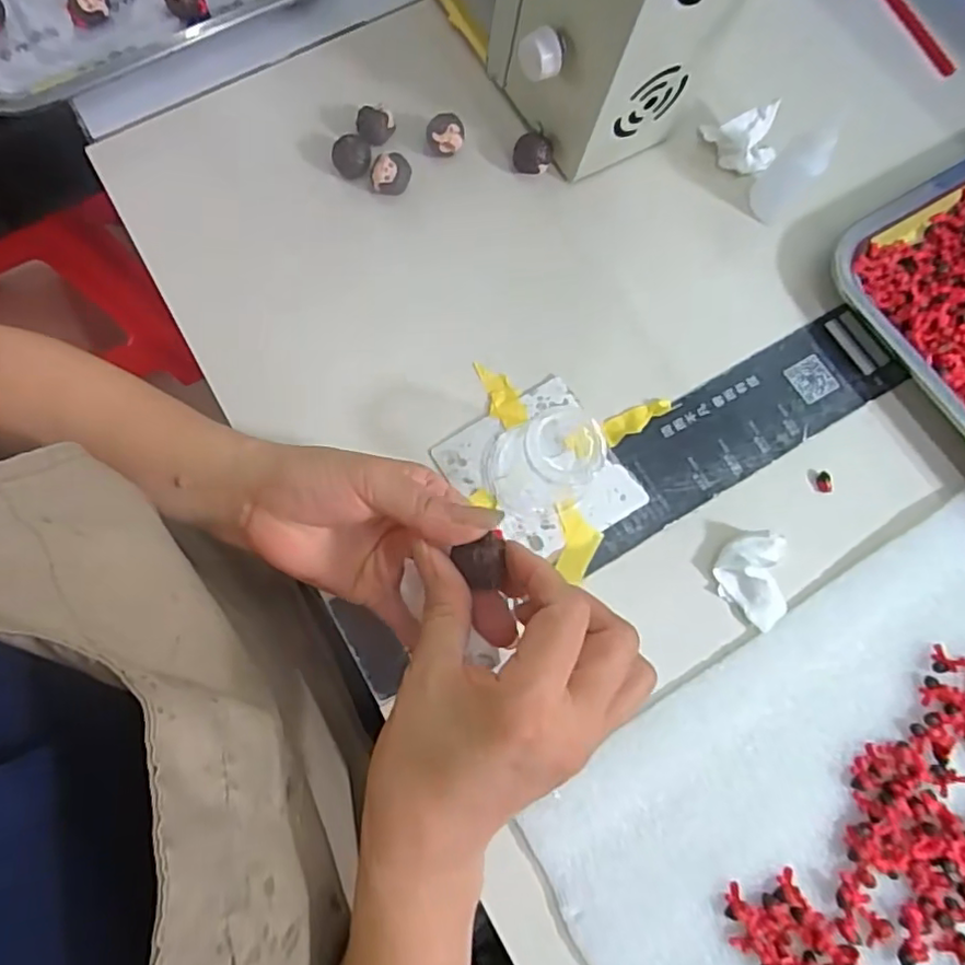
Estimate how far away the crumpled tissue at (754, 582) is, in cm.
34.7
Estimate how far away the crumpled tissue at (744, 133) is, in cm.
42.2
